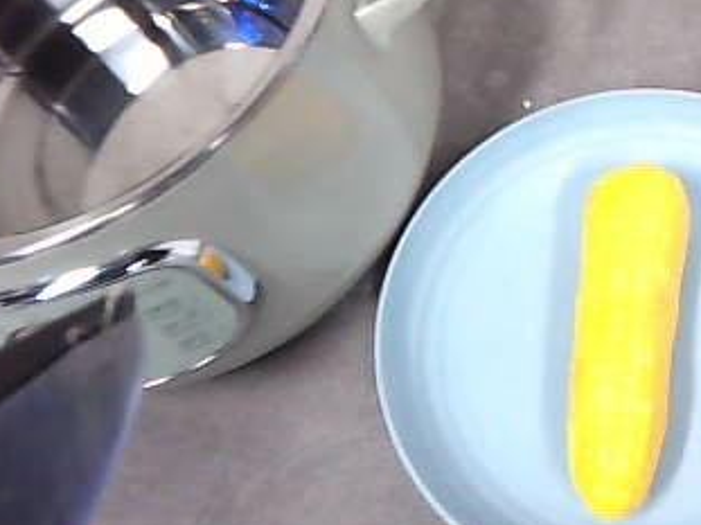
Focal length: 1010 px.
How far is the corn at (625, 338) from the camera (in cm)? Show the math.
True size ~ 13.1 cm
Edge pixels: (609, 519), (641, 165)
Size in pixels = sqrt((641 - 609)**2 + (519 - 165)**2) = 355 px
Depth = focal length * true size / size in pixels = 1010 * 13.1 / 355 = 37.3 cm
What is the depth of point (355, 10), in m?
0.365
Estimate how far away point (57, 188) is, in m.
0.461
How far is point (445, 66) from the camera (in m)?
0.501
